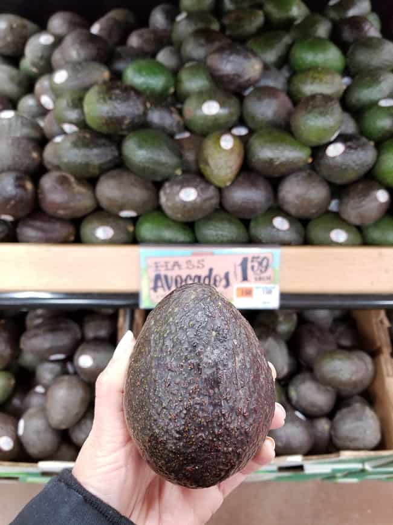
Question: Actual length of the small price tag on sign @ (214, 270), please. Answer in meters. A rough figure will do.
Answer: 0.16 meters.

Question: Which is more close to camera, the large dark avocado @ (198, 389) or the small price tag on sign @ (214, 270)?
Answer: The large dark avocado.

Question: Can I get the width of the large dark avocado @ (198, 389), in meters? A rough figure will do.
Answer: 0.10 meters.

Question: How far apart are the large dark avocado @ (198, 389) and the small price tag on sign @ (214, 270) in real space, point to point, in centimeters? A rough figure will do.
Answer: 23 centimeters.

